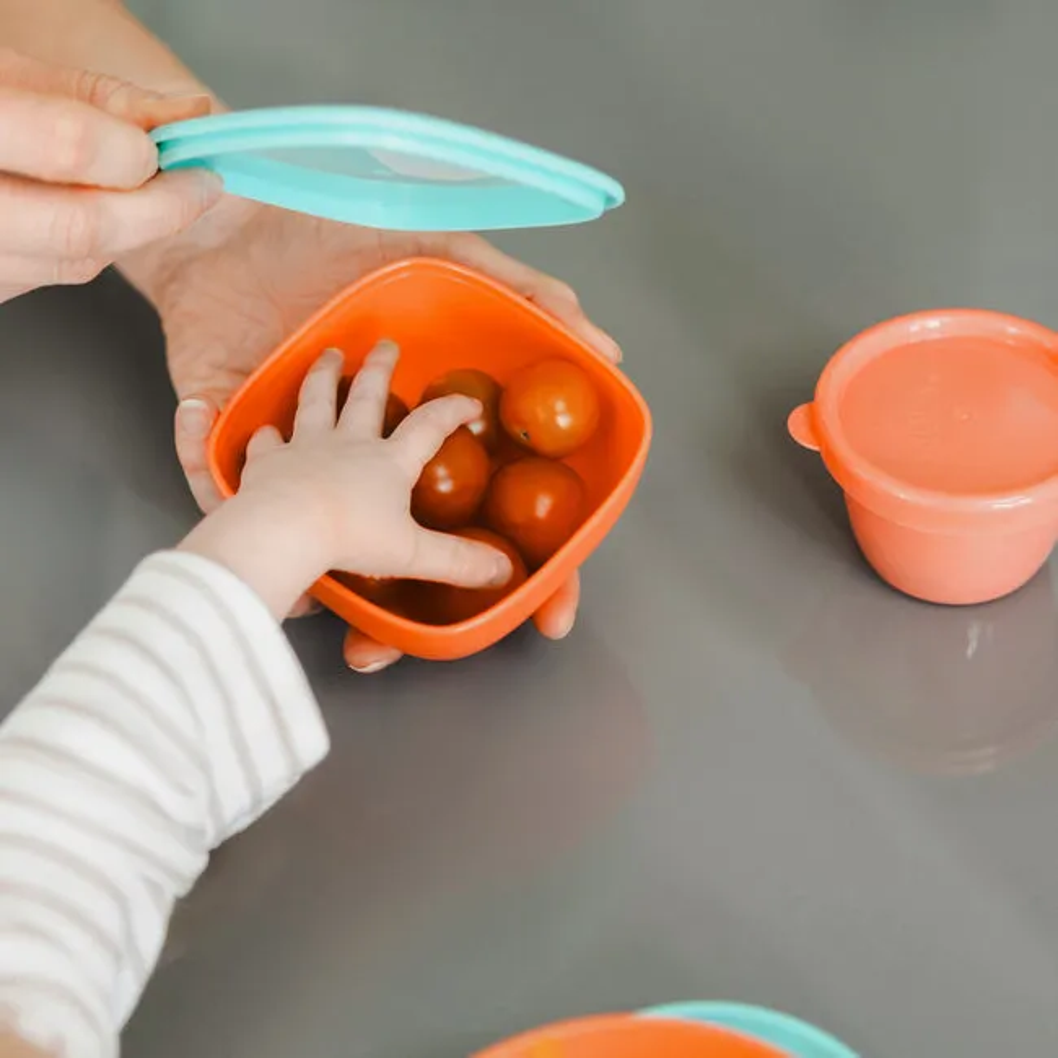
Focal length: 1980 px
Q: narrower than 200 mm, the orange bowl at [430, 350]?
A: yep
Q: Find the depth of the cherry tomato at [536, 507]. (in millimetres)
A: 535 mm
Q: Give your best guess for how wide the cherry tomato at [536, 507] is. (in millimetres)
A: 29 mm
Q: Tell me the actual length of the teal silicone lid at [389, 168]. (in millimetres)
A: 114 mm
